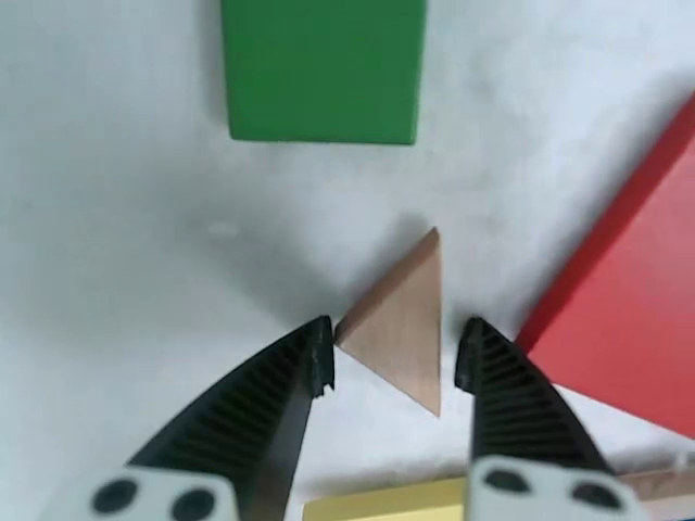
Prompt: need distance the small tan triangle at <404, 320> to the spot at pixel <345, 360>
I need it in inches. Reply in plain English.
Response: A straight line from the small tan triangle at <404, 320> to the spot at pixel <345, 360> would be 0.9 inches long.

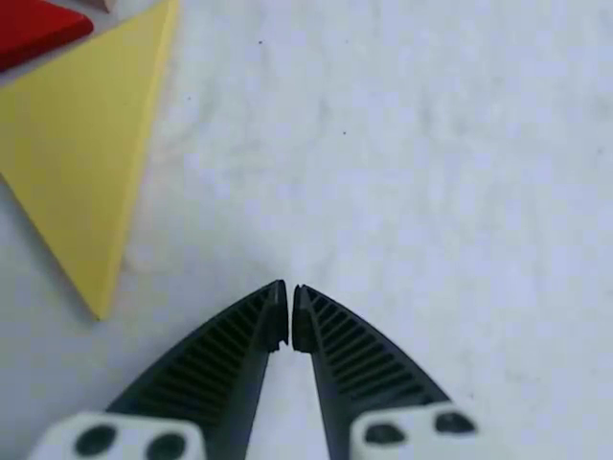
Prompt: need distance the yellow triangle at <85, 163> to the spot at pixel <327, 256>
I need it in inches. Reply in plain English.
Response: A straight line from the yellow triangle at <85, 163> to the spot at pixel <327, 256> would be 3.0 inches long.

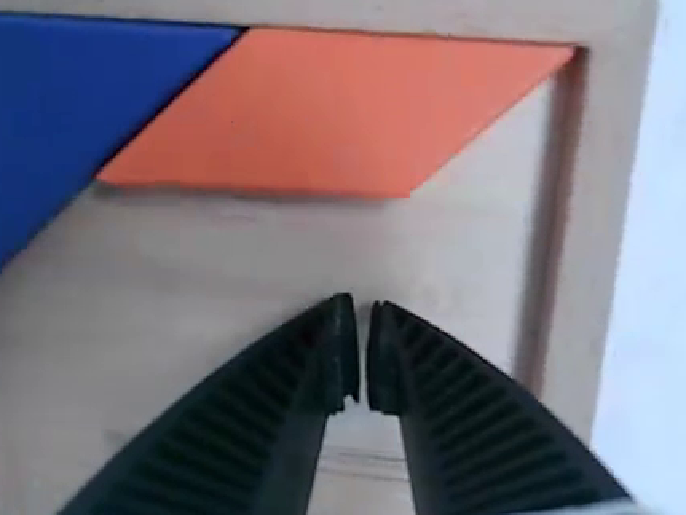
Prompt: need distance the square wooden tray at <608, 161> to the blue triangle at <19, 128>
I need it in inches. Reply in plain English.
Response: A straight line from the square wooden tray at <608, 161> to the blue triangle at <19, 128> would be 3.7 inches long.

